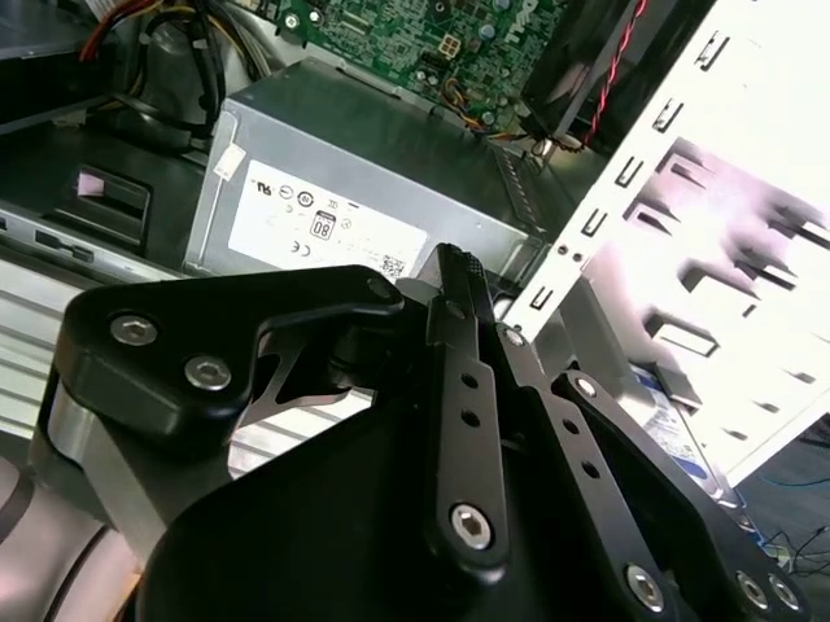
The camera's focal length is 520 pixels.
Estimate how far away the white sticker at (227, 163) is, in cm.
21.1
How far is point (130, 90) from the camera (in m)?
0.320
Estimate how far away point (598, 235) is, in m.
0.198
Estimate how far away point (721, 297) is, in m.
0.387
